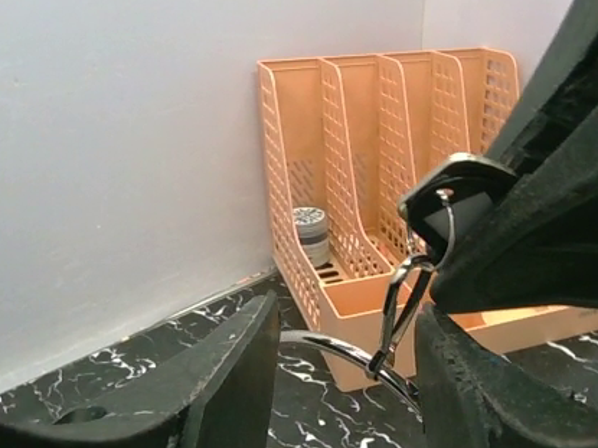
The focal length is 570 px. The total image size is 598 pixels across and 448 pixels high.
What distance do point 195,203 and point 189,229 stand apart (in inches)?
1.31

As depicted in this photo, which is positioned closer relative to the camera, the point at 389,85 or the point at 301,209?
the point at 389,85

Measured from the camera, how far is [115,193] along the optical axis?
64.9 cm

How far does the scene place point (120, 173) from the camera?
2.125 feet

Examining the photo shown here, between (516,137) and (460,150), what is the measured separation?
655mm

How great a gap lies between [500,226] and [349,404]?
0.460m

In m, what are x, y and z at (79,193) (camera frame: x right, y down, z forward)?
(-0.231, -0.032, 0.623)

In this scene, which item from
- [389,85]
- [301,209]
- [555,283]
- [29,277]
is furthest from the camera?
[301,209]

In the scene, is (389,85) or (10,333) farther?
(389,85)

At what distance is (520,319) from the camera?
1.891ft

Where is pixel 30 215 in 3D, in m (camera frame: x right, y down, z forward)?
(-0.270, -0.008, 0.597)

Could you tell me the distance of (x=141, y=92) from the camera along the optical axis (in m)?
0.640

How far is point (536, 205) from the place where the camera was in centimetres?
9.7

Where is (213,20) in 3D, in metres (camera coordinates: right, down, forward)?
(-0.097, -0.234, 0.671)

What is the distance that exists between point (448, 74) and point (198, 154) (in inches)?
13.33

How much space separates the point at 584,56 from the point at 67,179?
0.595 m

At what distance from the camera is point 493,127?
0.782m

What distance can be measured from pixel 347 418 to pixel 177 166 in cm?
35.7

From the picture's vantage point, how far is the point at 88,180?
2.057 feet

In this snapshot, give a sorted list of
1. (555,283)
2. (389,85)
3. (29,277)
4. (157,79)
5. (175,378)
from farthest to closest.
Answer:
(389,85)
(157,79)
(29,277)
(555,283)
(175,378)

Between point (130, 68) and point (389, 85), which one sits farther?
point (389, 85)

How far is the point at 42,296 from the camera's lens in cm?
62.2

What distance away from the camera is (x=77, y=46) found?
587mm
